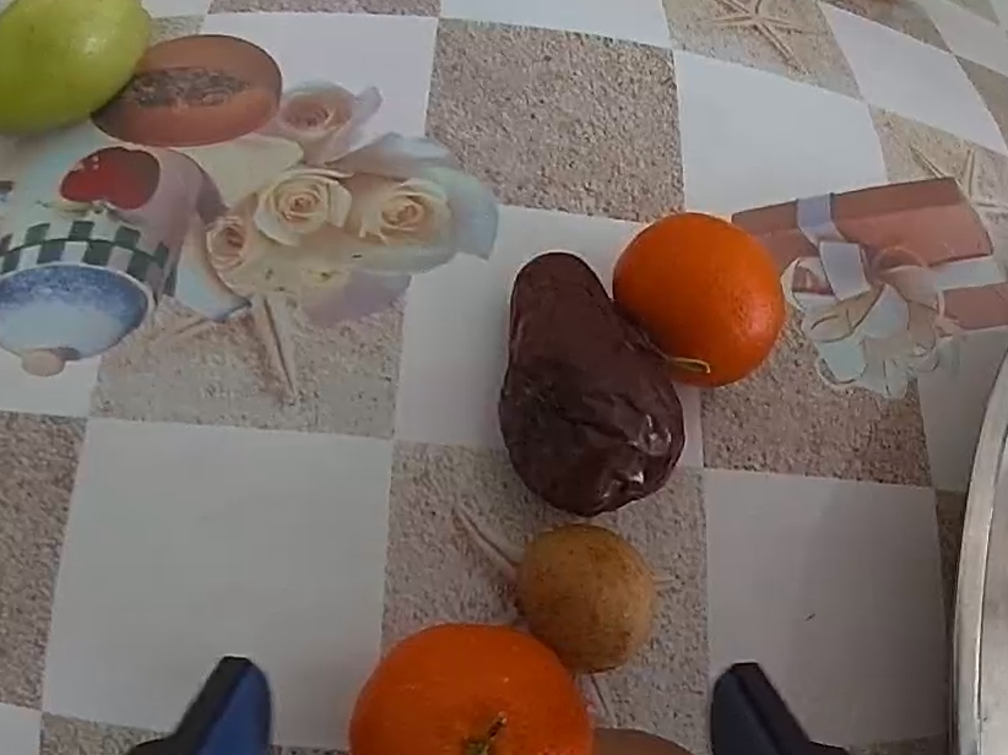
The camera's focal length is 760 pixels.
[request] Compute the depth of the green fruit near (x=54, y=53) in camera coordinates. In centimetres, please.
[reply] 13.9
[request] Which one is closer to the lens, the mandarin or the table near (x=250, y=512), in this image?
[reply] mandarin
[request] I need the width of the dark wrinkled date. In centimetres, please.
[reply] 3.2
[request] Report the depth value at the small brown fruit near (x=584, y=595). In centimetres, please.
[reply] 12.6
